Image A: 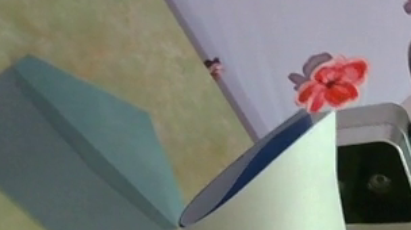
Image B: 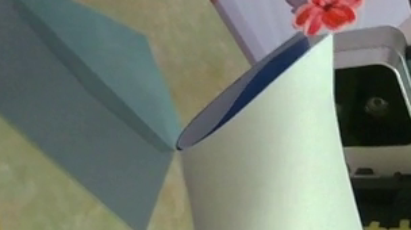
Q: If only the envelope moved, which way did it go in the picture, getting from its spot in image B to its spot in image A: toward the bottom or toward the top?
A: toward the bottom
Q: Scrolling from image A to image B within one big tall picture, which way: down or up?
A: down
